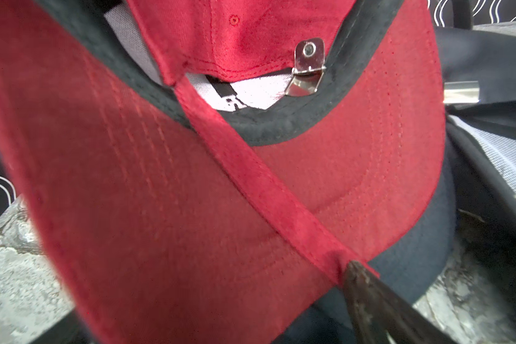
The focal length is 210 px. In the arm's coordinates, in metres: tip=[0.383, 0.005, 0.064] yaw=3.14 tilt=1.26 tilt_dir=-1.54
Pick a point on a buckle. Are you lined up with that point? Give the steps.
Buckle: at (307, 65)
Where the gripper would land if lowered vertically: (254, 304)
Offset right in the picture ≈ 0.039 m
Offset up in the picture ≈ 0.073 m
Picture right, in the arm's axes = (cos(yaw), sin(yaw)) = (cos(3.14), sin(3.14)) = (-1.000, 0.002)
Picture up, in the arm's axes = (-sin(yaw), cos(yaw)) = (-0.002, -1.000)
Move = offset right × picture right + offset up × picture up = 0.039 × (-1.000, 0.002) + 0.073 × (-0.002, -1.000) = (-0.039, -0.073) m
New position = tip + move = (0.383, 0.005) + (-0.039, -0.073) = (0.344, -0.068) m
Distance to move = √((-0.039)² + (-0.073)²) = 0.083 m
Lined up (within 0.02 m)? 0.083 ≥ 0.02, so no
